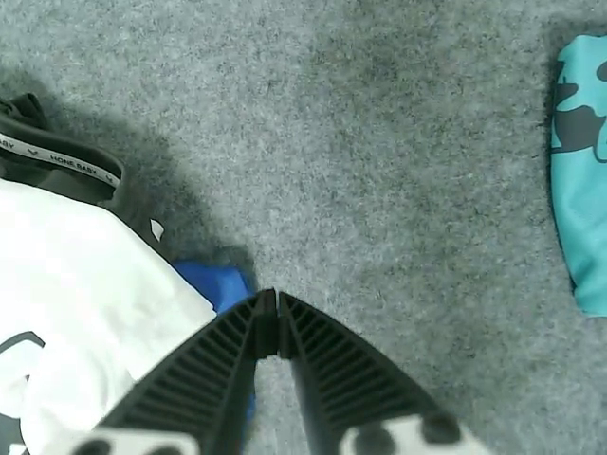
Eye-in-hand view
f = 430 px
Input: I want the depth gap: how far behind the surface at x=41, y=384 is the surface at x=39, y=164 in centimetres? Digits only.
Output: 5.9
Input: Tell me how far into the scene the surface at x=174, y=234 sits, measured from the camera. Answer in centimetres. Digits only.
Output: 25.8
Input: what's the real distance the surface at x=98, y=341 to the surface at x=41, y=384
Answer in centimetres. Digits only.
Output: 2.7
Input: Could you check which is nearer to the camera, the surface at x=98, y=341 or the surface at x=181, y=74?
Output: surface at x=98, y=341
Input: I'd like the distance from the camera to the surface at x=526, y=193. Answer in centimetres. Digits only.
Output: 24.5
